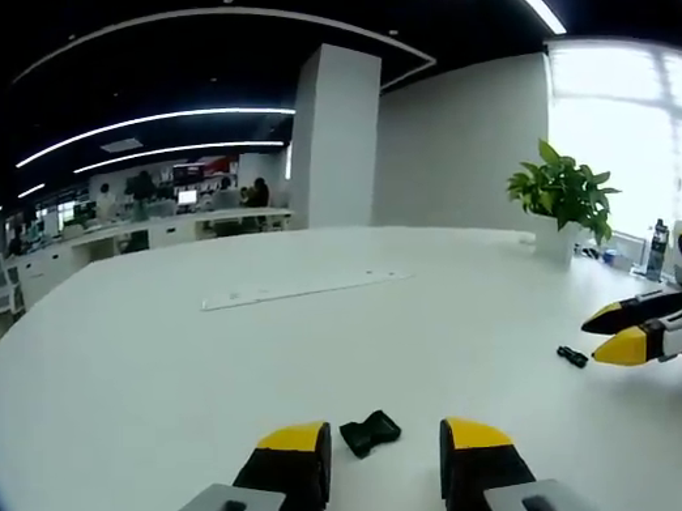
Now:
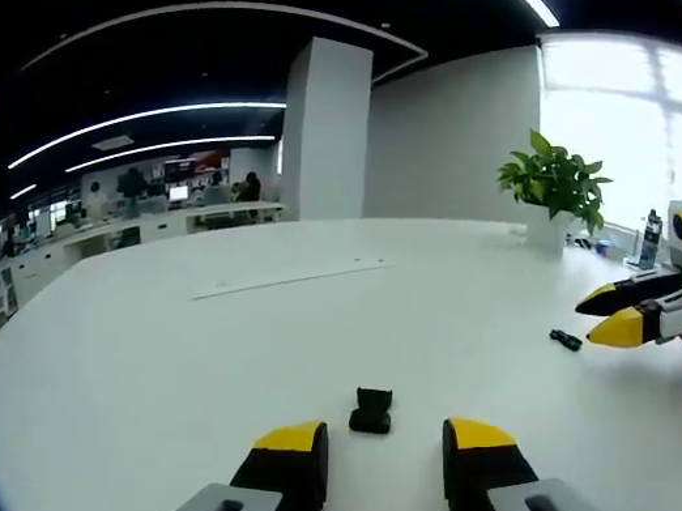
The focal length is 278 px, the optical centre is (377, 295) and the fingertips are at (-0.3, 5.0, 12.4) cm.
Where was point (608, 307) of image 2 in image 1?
[613, 326]
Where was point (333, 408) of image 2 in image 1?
[339, 419]
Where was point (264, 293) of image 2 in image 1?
[273, 305]
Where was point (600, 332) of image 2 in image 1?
[605, 351]
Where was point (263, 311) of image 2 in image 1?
[272, 324]
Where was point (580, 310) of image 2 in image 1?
[586, 328]
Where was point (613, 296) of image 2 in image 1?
[618, 315]
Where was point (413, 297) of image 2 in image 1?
[421, 311]
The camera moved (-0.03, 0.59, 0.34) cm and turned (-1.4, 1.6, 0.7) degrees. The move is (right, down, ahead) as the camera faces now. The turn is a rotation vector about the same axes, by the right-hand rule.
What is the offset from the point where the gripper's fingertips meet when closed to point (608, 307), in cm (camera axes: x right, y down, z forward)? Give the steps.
In image 1: (613, 326)
Lens distortion: too large to triangulate
Depth by eye ≈ 20.1 cm
Right of the camera ≈ 22.5 cm
Down from the camera ≈ 1.2 cm
Offset = (right, down, depth) − fingertips = (22.5, 1.2, 20.1) − (-0.3, 5.0, 12.4) = (22.8, -3.8, 7.7) cm
Between the fingers? no
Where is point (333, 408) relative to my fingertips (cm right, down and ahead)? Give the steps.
In image 1: (339, 419)
Lens distortion: small
Corrected for the turn = (339, 419) rotated by (1.4, -1.6, -0.7) degrees = (333, 412)
Shift in y = 412 − 408 = 4 px, too small to triangulate
Depth by eye ≈ 13.8 cm
Right of the camera ≈ -2.3 cm
Down from the camera ≈ 6.0 cm
Offset = (right, down, depth) − fingertips = (-2.3, 6.0, 13.8) − (-0.3, 5.0, 12.4) = (-2.0, 1.0, 1.4) cm
Between the fingers? maybe
